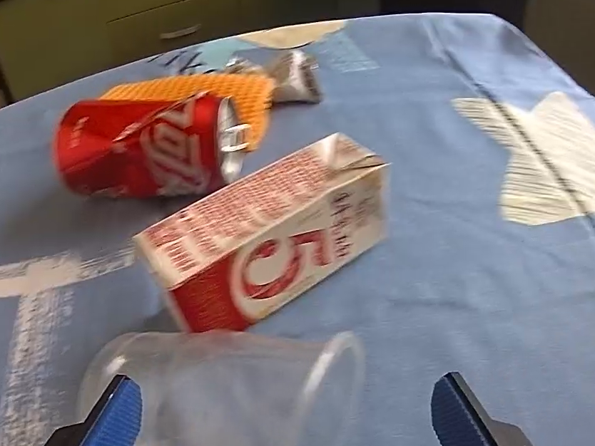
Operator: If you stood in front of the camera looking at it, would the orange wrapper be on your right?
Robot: Yes
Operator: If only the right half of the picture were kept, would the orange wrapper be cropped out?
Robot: Yes
